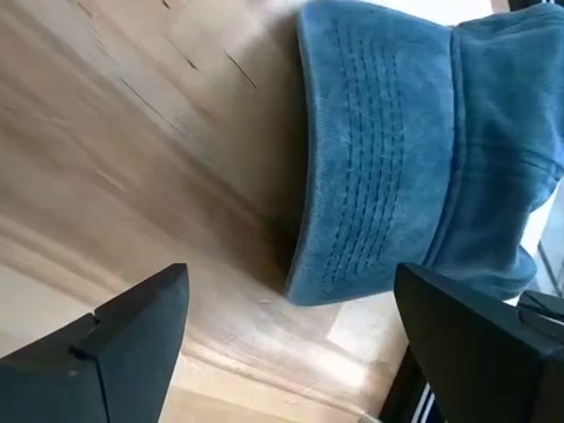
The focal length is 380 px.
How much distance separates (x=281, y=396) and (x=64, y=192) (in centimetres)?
13.6

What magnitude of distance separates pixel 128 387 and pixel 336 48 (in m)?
0.12

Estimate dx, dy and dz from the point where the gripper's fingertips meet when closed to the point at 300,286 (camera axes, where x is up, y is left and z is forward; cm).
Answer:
(-1.0, -0.2, 3.6)

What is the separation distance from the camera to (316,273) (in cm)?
14.3

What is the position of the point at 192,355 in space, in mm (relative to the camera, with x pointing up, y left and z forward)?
(-56, 35, 146)

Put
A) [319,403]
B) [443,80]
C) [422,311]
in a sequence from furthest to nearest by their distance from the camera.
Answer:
1. [319,403]
2. [443,80]
3. [422,311]

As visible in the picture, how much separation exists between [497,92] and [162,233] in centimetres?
14.7

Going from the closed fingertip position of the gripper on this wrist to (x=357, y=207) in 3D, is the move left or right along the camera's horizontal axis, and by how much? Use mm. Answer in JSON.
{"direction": "right", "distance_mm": 22}

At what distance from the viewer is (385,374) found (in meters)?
0.25

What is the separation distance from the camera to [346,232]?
0.14 meters

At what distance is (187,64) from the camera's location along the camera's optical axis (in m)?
0.13

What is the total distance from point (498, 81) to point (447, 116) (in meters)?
0.03

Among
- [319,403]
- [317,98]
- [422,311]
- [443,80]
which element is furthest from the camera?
[319,403]

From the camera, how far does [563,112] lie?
0.17 m

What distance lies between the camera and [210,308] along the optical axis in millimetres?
149

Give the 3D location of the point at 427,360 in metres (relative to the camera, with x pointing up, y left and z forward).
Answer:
(-0.035, -0.034, 0.092)

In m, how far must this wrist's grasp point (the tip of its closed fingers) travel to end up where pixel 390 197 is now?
0.05

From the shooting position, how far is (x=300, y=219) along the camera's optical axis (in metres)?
0.18

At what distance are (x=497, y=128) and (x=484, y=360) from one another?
120mm

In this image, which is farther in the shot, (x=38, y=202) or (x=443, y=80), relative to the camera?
(x=443, y=80)

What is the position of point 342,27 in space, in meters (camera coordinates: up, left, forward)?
(0.068, -0.022, 0.142)

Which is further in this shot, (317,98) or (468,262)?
(468,262)

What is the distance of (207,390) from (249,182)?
8.6cm

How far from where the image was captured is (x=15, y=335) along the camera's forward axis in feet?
0.34

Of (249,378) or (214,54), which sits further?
(249,378)

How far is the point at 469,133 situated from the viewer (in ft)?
0.52

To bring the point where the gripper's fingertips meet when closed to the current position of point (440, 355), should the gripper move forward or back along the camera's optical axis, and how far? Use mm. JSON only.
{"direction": "back", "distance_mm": 23}
